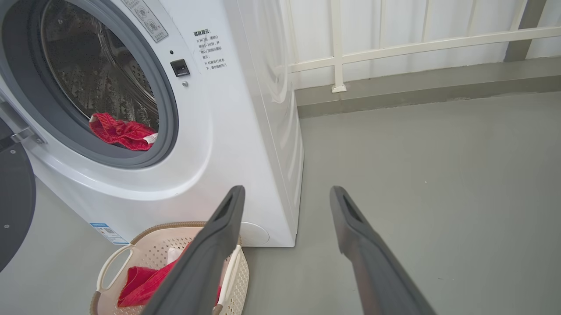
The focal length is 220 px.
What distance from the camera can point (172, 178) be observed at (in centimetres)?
45.0

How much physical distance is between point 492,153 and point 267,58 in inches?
28.86

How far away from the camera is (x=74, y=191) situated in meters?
0.504

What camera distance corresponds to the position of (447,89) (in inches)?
34.21

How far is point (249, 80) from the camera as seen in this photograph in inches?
11.75

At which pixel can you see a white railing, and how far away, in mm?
(396,50), 923 mm

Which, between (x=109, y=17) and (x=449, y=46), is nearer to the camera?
(x=109, y=17)

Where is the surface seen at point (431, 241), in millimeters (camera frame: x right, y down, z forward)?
(349, 192, 481)

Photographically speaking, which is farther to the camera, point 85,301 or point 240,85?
point 85,301

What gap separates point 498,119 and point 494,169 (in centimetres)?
28.7

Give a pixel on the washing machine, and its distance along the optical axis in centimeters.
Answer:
(237, 145), 35.1 centimeters

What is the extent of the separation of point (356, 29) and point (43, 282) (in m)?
1.449

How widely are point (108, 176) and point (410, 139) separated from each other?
0.914 meters

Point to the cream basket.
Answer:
(109, 266)

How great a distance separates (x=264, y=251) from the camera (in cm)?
55.2

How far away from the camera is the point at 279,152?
433mm

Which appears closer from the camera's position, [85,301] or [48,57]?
[48,57]

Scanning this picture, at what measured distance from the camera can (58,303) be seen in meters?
0.553

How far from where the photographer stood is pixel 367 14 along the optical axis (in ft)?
2.901

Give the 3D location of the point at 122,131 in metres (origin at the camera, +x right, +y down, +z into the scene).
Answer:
(-0.344, -0.057, 0.470)
